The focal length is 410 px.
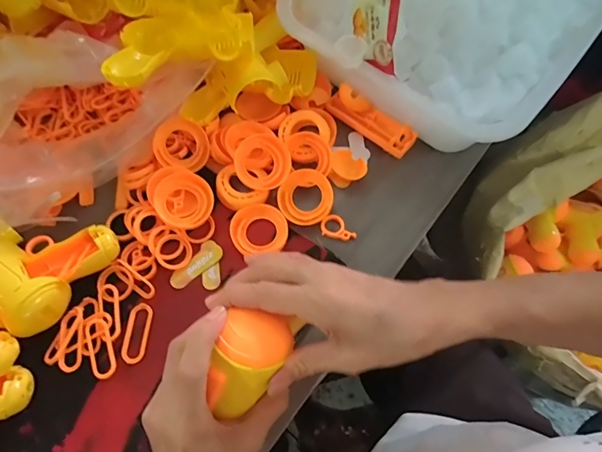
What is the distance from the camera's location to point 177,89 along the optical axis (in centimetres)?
44.8

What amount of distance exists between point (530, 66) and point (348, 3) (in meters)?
0.200

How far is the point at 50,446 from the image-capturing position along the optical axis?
34.5cm

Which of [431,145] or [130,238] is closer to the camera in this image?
[130,238]

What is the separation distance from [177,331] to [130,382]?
0.058 meters

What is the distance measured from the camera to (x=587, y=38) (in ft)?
1.423

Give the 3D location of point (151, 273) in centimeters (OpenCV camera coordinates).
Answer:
(-14.8, 4.7, 40.5)

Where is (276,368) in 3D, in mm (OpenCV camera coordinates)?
(-16, 91, 259)

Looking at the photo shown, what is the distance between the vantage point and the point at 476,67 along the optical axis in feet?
1.398

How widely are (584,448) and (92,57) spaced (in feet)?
1.546

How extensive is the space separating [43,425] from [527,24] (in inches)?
23.42

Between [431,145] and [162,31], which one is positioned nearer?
[162,31]

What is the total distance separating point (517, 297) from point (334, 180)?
224 mm

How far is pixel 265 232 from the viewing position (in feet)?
1.404

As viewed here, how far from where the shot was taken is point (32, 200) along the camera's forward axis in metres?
0.400

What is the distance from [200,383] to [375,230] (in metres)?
0.249

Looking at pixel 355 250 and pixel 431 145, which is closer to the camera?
pixel 355 250

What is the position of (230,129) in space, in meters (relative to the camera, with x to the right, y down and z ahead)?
(-0.078, -0.107, 0.452)

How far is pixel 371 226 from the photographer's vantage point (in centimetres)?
43.2

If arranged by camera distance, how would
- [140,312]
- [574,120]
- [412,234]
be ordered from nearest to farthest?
[140,312]
[412,234]
[574,120]

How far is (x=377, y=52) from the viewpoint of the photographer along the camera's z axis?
39.3 centimetres

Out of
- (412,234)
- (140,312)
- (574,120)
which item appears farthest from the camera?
(574,120)

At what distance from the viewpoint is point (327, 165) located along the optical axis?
1.458 ft
